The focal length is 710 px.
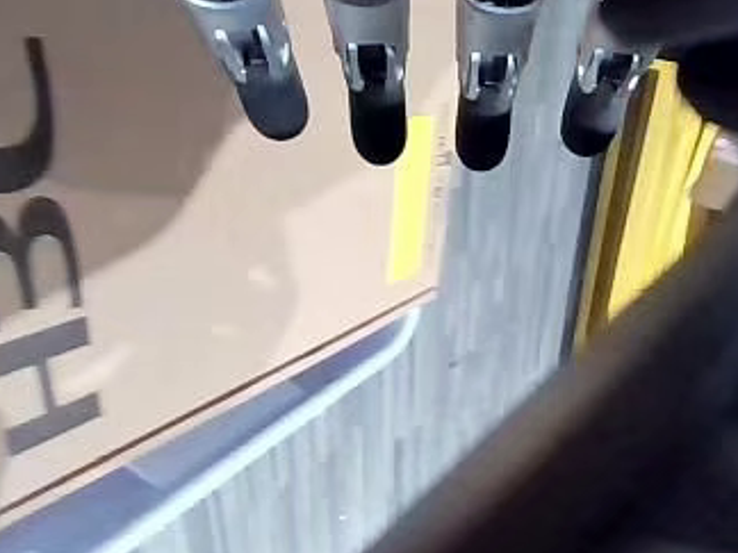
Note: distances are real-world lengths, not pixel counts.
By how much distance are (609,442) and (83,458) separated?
0.22m

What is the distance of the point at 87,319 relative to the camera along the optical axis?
10.88 inches

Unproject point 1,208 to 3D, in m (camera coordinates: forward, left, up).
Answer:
(0.249, 0.118, 0.022)

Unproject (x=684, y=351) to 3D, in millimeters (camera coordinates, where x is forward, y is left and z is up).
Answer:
(159, -73, -17)

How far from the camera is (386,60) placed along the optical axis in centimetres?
15.4

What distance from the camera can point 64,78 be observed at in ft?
0.81

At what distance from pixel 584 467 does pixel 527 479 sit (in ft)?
0.04

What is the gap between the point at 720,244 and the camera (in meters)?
0.19

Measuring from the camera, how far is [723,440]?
14.6 centimetres

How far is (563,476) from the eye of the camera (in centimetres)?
13.8

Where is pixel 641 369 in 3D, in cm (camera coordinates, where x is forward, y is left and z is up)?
(15.6, -6.2, -2.1)

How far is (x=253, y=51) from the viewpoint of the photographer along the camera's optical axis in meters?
0.14

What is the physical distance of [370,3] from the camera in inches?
5.23

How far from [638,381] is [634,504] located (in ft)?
0.10

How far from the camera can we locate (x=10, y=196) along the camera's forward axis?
0.25 m
